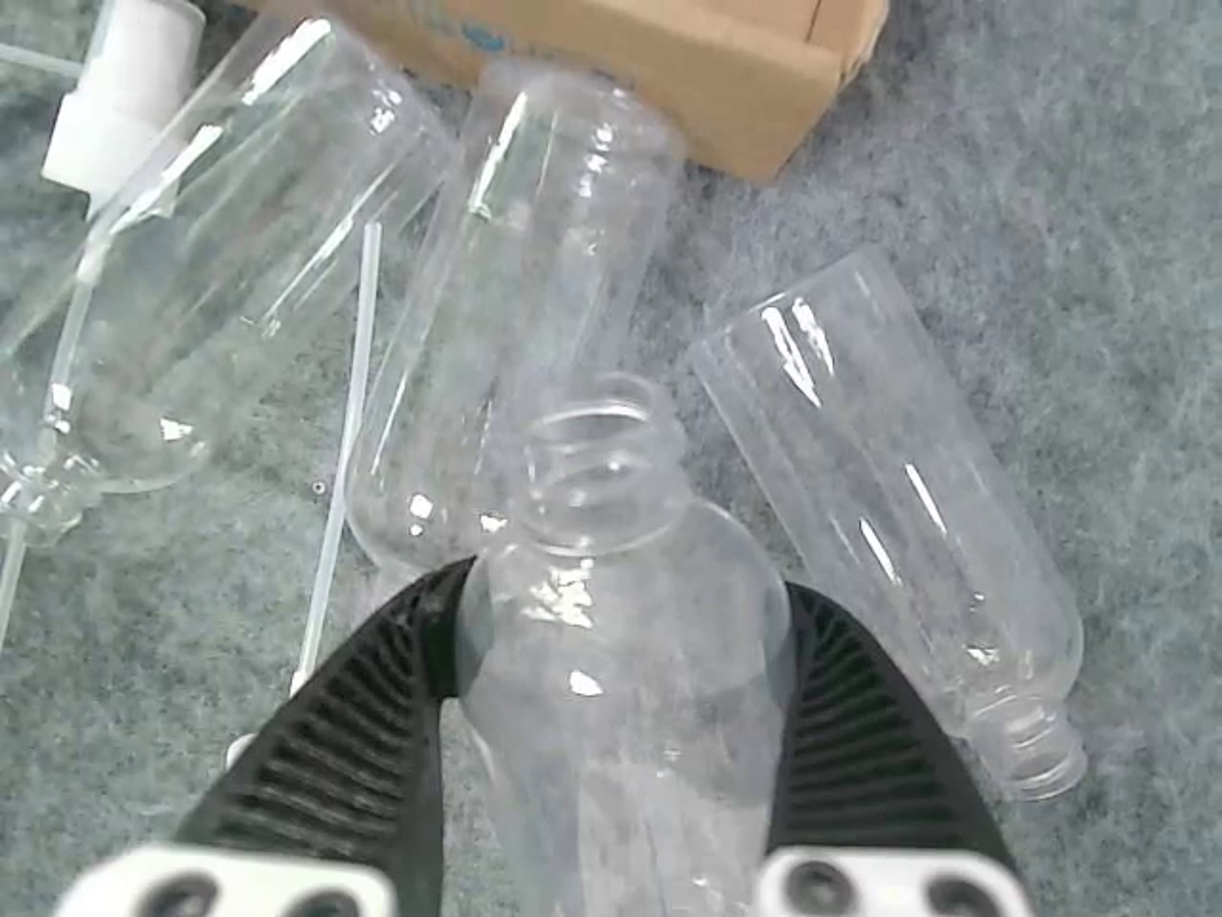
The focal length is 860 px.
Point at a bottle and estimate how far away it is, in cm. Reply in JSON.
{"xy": [625, 650], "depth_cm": 12.6}
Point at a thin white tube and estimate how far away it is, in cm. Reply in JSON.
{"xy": [371, 249], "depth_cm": 18.9}
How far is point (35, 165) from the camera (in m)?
0.19
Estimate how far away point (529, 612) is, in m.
0.13
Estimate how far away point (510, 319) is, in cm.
18.0
